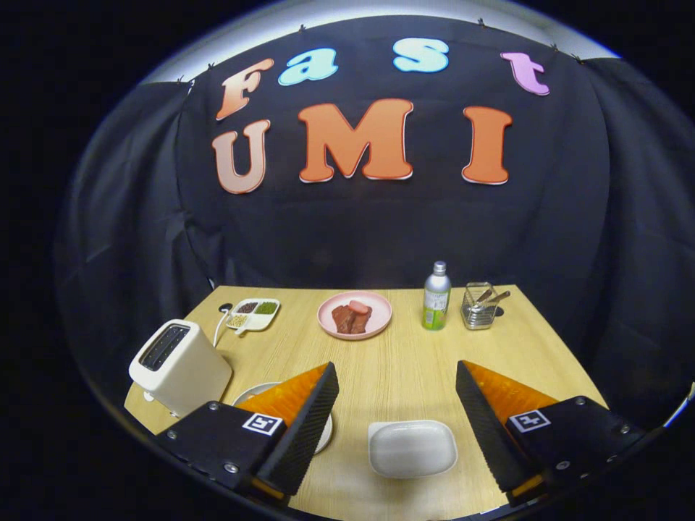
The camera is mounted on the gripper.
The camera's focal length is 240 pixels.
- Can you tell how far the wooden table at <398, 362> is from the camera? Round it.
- about 0.47 m
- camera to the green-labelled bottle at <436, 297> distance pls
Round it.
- about 0.50 m
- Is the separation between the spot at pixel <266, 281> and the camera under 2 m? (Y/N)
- Y
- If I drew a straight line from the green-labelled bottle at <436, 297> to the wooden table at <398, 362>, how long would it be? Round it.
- about 0.19 m
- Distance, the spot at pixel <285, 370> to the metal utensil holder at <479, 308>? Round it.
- about 0.49 m
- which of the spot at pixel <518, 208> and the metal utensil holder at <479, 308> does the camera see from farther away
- the spot at pixel <518, 208>
